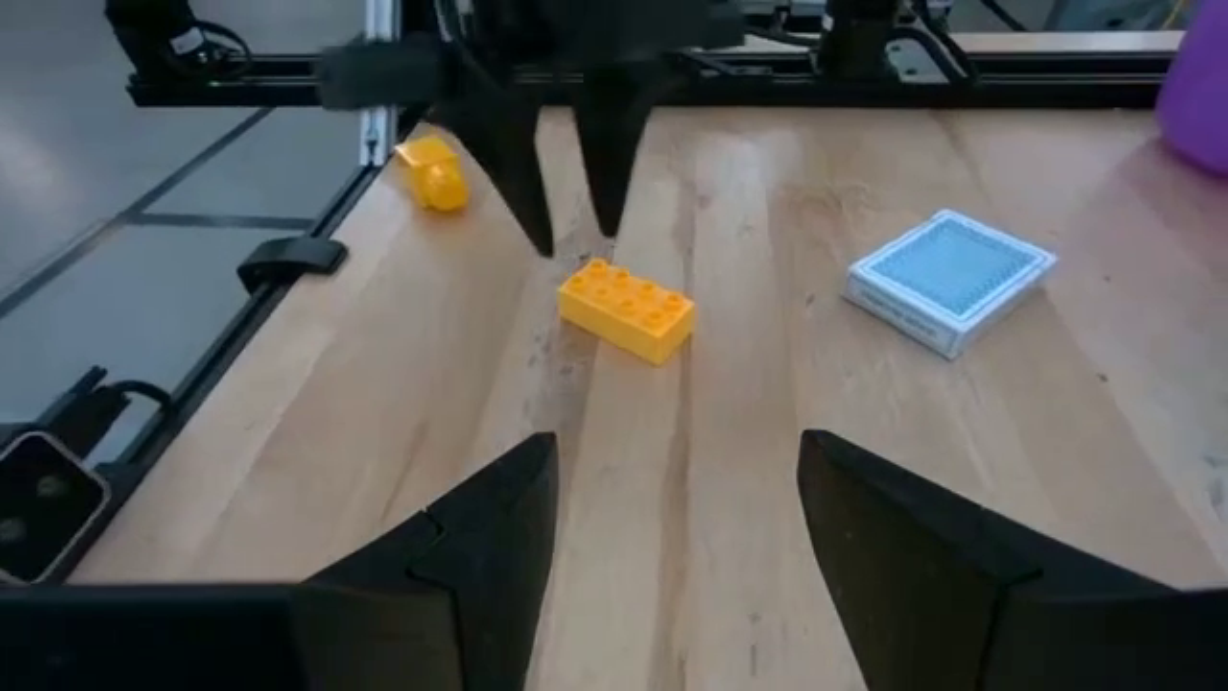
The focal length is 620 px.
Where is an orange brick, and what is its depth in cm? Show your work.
Pixel: (641, 315)
Edges: (568, 279), (686, 339)
Apparent size = √((686 − 568)² + (339 − 279)²) = 132 px
Physical size ≈ 6.8 cm
Depth = focal length × physical size ÷ apparent size = 620 × 6.8 ÷ 132 = 31.9 cm
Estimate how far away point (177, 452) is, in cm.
27.2
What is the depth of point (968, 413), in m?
0.27
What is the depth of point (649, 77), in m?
0.26
